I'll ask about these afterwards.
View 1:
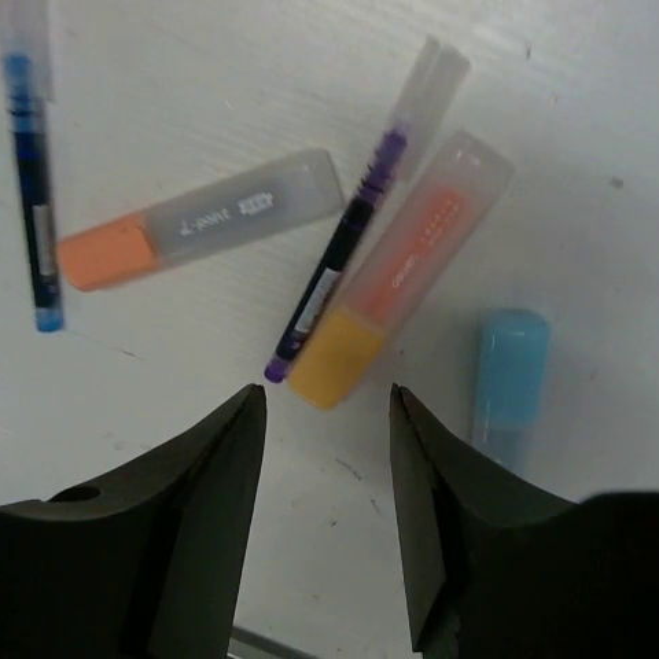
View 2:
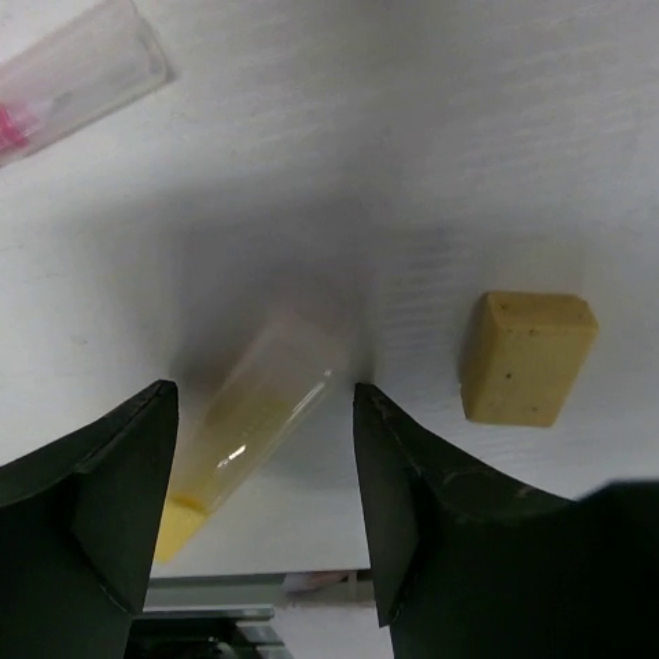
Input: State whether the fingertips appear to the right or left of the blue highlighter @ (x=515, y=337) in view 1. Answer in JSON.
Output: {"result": "left"}
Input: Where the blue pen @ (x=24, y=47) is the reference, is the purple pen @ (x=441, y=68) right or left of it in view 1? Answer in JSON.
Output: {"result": "right"}
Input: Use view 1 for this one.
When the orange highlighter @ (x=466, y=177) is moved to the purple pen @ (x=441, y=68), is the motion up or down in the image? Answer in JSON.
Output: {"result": "up"}
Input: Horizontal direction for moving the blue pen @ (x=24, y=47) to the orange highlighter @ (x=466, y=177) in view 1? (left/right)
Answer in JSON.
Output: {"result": "right"}
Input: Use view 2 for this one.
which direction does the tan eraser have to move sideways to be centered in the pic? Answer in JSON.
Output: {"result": "left"}
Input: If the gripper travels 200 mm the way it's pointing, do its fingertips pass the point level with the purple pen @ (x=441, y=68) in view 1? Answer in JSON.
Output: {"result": true}
